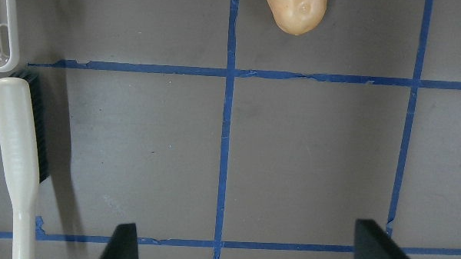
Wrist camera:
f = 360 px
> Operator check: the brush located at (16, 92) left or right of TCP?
left
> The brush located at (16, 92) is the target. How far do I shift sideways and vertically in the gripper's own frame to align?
left: 23.3 cm, up: 4.1 cm
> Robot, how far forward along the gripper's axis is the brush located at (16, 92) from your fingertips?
23.7 cm
